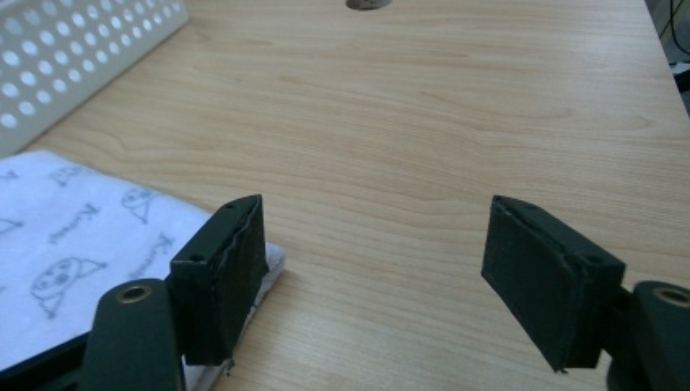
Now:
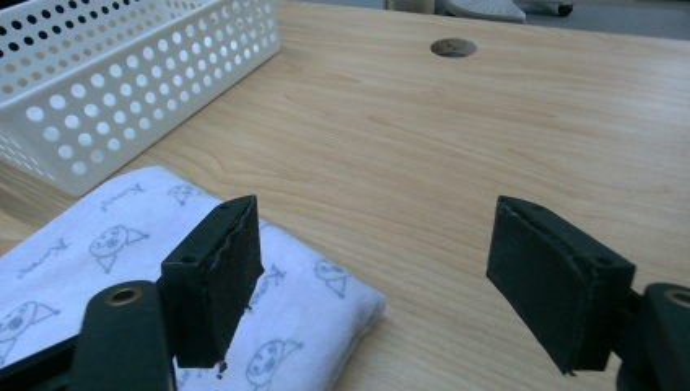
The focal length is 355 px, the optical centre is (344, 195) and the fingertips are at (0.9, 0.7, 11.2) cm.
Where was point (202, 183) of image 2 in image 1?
[100, 164]
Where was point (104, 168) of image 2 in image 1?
out of view
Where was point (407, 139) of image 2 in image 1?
[319, 94]
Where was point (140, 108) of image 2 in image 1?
[19, 92]
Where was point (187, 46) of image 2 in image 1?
[66, 16]
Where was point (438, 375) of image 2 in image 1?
[344, 321]
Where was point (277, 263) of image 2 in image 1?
[165, 230]
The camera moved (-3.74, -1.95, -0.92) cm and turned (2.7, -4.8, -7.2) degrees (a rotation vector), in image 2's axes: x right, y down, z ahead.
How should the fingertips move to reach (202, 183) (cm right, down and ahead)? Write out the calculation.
Match in image 1: (100, 164)
Lens distortion: small
With the camera's turn undone = (100, 164) rotated by (-2.7, 4.8, 7.2) degrees = (147, 155)
Disparity in x = 147 - 202 = -55 px
Pixels from centre = 147 - 344 = -197 px
Depth = (focal length × move right - pixels from centre × move ahead) / disparity = (355 × (-3.74) - (-197) × (-0.92)) / (-55) = (-1327.7 - 181.24) / (-55) = -1508.94 / (-55) = 27.4 cm
Right of the camera = (x - centre x) × depth / focal length = (202 - 344) × 27.4 / 355 = -11.0 cm
Down from the camera = (y - centre y) × depth / focal length = (183 - 195) × 27.4 / 355 = -0.9 cm
Offset = (right, down, depth) - fingertips = (-11.0, -0.9, 27.4) - (0.9, 0.7, 11.2) = (-11.9, -1.6, 16.2) cm
Would the fingertips close on that exact spot? no
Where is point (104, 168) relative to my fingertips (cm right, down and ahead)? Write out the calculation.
Match in image 1: out of view, so can't triangulate
Depth by eye ≈ 27.3 cm
Right of the camera = (x - centre x) × depth / focal length = (104 - 344) × 27.3 / 355 = -18.5 cm
Down from the camera = (y - centre y) × depth / focal length = (168 - 195) × 27.3 / 355 = -2.1 cm
Offset = (right, down, depth) - fingertips = (-18.5, -2.1, 27.3) - (0.9, 0.7, 11.2) = (-19.4, -2.8, 16.1) cm
Would the fingertips close on that exact spot? no
